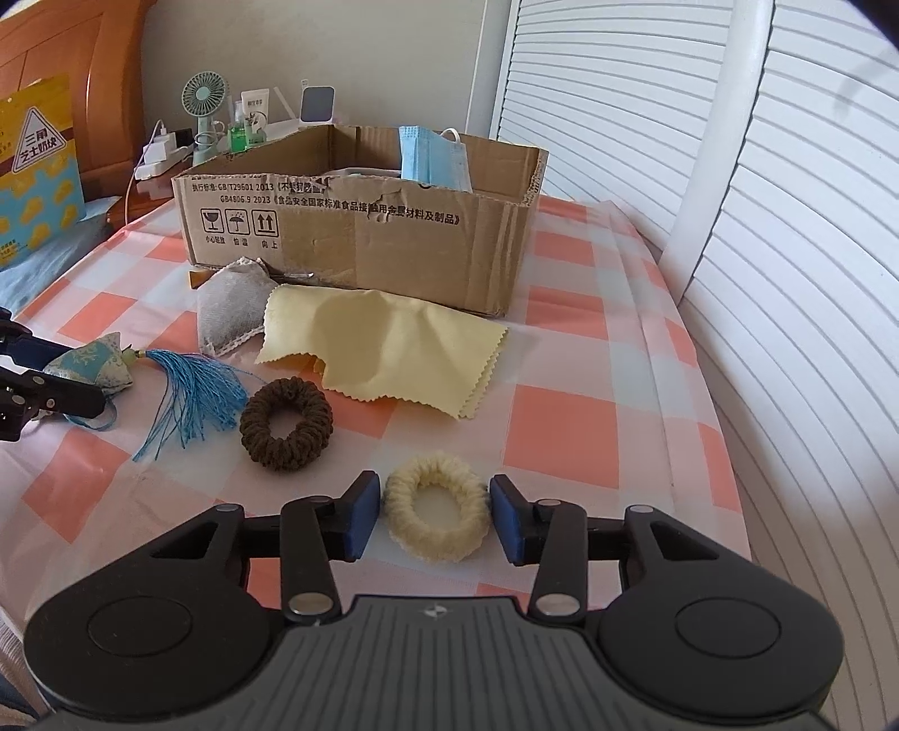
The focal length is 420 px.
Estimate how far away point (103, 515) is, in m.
0.13
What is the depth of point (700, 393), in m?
0.23
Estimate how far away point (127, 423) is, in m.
0.17
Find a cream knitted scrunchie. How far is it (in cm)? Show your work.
Position in the image: (435, 515)
Edge pixels: (430, 454), (442, 561)
Span in pixels = sqrt((442 - 430)^2 + (561 - 454)^2) = 108 px
True span ≈ 3.7 cm
Distance = focal length * true span / span in pixels = 420 * 3.7 / 108 = 14.4 cm
